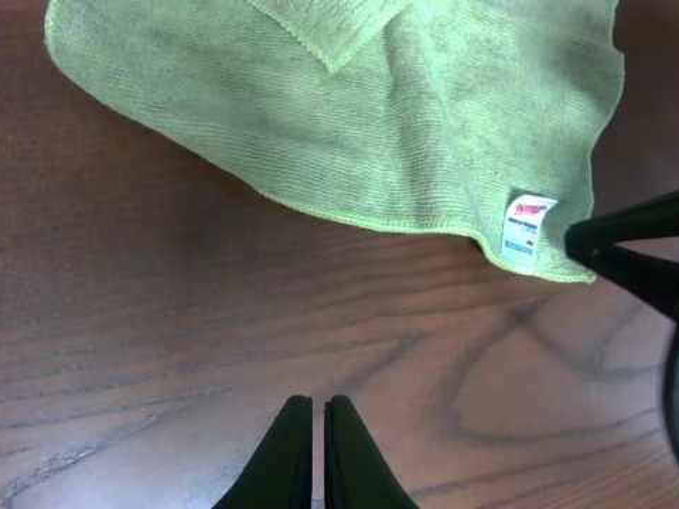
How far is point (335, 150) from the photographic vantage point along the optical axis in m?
0.218

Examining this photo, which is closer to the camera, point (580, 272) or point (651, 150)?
point (580, 272)

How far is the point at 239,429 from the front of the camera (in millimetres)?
195

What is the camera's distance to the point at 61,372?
17.5cm

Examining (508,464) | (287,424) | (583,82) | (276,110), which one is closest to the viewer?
(287,424)

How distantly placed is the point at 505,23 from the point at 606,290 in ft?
0.527

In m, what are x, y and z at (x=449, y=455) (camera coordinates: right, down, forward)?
(0.053, 0.098, 0.224)

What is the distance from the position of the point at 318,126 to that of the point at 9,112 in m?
0.131

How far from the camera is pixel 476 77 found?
0.818 ft

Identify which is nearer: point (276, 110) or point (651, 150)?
point (276, 110)

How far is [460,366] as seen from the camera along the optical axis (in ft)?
0.761

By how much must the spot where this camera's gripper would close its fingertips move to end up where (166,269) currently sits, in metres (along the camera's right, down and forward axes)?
(-0.068, -0.027, 0.098)

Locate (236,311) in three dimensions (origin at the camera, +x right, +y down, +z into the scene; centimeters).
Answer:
(-4.5, 2.5, 20.0)

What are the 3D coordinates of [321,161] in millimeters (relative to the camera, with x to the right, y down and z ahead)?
(-8, -43, 214)

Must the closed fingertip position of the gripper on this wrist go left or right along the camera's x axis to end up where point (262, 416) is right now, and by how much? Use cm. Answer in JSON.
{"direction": "left", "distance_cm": 2.8}

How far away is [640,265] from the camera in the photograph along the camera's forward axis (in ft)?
0.711

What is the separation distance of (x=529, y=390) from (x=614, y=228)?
0.304 feet

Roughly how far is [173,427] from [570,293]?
0.215 m

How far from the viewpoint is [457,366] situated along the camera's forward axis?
0.232 m

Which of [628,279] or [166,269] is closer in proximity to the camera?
[166,269]

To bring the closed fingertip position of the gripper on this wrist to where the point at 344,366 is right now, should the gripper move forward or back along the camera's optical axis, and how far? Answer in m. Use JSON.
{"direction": "forward", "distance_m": 0.118}

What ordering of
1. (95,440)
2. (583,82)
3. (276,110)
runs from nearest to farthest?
(95,440)
(276,110)
(583,82)

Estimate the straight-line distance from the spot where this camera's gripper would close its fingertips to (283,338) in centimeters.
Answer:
11.2

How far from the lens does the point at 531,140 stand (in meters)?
0.256

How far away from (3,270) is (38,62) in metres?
0.089

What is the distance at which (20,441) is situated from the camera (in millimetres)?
168

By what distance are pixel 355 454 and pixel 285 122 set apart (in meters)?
0.172
